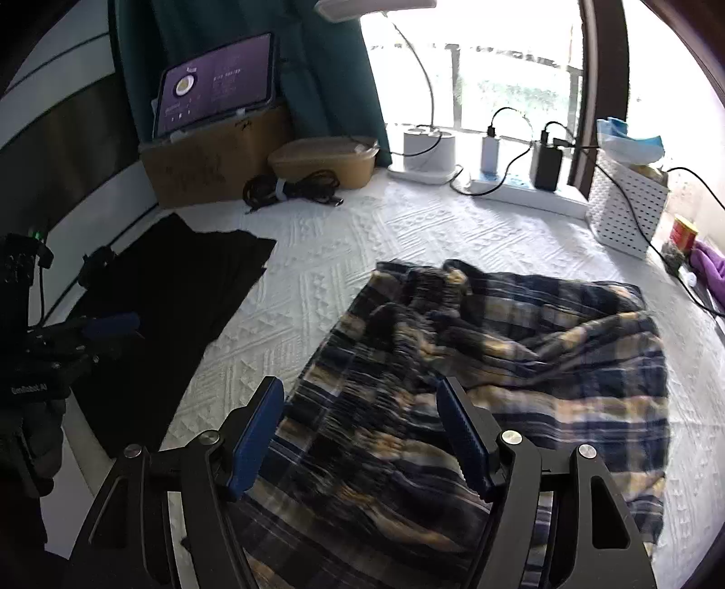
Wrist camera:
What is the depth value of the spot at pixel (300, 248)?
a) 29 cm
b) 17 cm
a)
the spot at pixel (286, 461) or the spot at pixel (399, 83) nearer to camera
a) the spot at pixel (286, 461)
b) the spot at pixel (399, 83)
a)
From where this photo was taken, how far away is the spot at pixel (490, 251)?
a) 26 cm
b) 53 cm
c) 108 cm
a)
